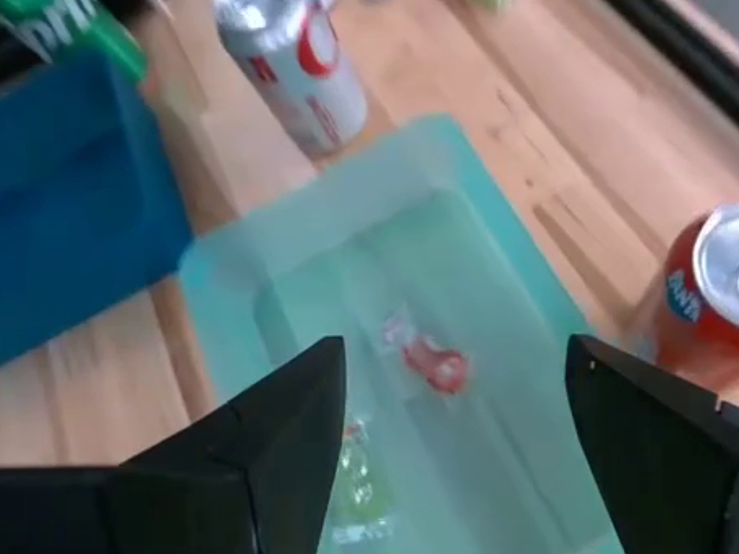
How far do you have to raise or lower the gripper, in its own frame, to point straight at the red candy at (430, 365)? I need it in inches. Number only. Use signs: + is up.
-4.5
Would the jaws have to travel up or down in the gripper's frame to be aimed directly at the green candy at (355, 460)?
down
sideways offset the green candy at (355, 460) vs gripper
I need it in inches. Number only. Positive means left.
1.8
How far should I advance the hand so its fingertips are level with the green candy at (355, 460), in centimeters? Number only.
15.8
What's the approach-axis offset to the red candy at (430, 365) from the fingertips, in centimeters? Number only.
18.8
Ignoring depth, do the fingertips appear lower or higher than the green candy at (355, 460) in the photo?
higher
